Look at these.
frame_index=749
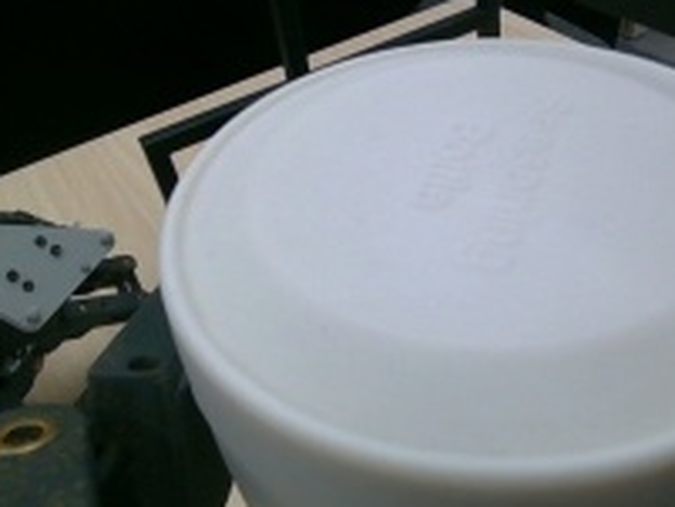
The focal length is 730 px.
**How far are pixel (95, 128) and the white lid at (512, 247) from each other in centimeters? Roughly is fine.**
148 cm.

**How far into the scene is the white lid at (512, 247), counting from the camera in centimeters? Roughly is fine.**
6 cm.

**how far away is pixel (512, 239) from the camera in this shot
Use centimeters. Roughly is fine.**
7 cm.

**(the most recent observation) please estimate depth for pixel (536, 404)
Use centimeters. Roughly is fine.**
5 cm.

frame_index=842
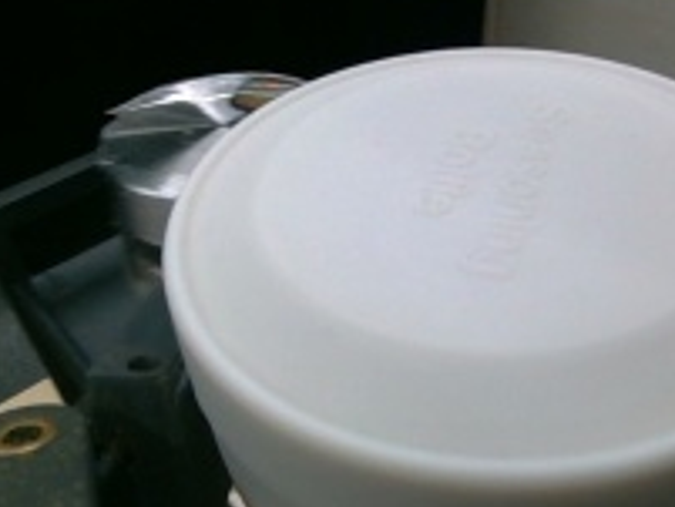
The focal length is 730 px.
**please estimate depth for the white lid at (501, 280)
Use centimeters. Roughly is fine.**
6 cm.

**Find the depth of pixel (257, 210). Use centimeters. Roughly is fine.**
7 cm.

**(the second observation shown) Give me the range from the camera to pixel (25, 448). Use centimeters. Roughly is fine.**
7 cm.

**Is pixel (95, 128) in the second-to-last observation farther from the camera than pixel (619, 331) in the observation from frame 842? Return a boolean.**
True

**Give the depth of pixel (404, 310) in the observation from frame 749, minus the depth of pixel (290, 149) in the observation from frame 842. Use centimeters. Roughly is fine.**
-2 cm.

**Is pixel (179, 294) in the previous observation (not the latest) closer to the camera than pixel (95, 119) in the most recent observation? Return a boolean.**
True

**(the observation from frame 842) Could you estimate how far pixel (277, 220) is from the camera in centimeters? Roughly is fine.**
7 cm.

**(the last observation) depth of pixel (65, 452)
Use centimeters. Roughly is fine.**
7 cm.

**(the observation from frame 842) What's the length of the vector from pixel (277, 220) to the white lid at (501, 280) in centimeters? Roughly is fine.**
2 cm.

